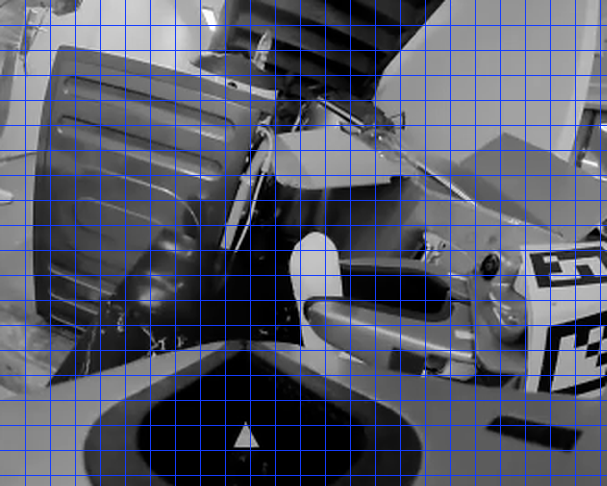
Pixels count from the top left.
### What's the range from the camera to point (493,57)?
about 44.1 inches

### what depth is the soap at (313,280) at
about 7.3 inches

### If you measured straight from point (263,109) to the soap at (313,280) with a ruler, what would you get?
about 18.4 inches

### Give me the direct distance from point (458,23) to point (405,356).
about 83.2 inches

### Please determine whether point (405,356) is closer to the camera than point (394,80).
yes

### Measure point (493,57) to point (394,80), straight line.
about 42.9 inches

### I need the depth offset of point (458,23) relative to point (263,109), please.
about 33.1 inches

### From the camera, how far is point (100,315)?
about 9.9 inches

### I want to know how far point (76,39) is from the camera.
about 57.9 inches

